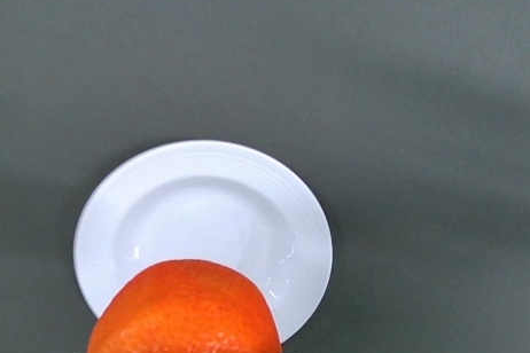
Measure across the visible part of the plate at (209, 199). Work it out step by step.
Real size ≈ 21.3 cm
Opposite edges: (79, 218), (332, 251)
Apparent size = sqrt((332 - 79)^2 + (251 - 218)^2) = 255 px
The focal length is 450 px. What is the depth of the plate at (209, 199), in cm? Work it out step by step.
Depth = focal length * real size / apparent size = 450 * 21.3 / 255 = 37.6 cm
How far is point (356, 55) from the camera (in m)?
0.344
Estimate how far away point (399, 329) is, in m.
0.451
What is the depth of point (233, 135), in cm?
37.1
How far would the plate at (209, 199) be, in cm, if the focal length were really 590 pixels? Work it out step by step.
Depth = focal length * real size / apparent size = 590 * 21.3 / 255 = 49.3 cm
